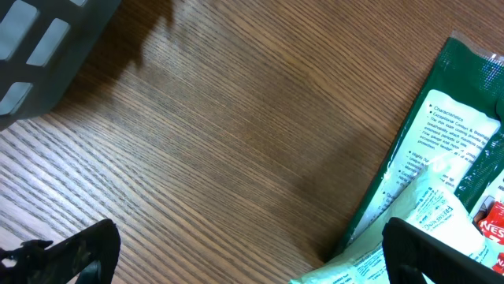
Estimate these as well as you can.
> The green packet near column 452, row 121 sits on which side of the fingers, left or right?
I'm going with right.
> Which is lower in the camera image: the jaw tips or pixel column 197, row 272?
In the camera image, pixel column 197, row 272 appears lower than the jaw tips.
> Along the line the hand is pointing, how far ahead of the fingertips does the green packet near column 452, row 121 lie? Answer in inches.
3.7 in.
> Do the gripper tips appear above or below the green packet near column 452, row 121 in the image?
In the image, the gripper tips are below the green packet near column 452, row 121.
